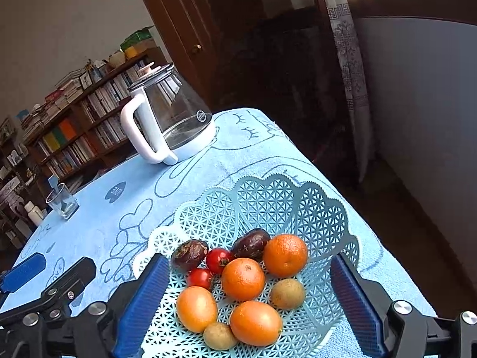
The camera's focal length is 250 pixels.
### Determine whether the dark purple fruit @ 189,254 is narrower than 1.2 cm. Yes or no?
no

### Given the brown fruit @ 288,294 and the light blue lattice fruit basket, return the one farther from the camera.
light blue lattice fruit basket

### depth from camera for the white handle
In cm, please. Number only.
42.2

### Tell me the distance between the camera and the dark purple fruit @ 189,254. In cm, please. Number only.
23.8

